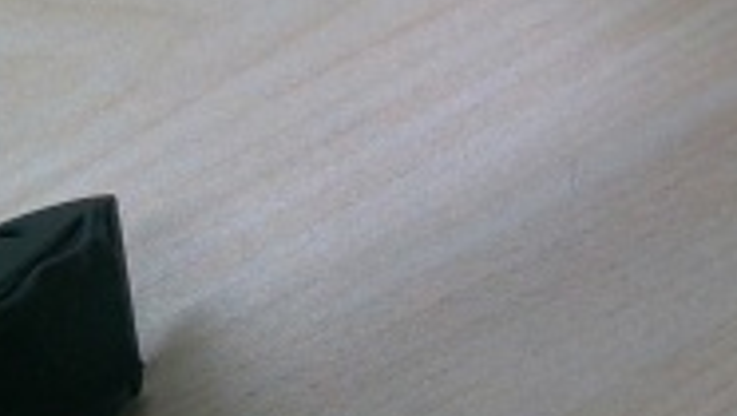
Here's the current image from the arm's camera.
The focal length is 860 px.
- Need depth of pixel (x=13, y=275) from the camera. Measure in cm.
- about 7.6cm
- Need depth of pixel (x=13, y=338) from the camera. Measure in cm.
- about 7.4cm
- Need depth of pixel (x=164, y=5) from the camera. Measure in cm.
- about 12.6cm
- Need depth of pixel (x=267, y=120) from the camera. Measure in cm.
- about 11.6cm
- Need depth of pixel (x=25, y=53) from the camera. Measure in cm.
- about 12.5cm
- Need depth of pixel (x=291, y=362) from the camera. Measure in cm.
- about 10.2cm
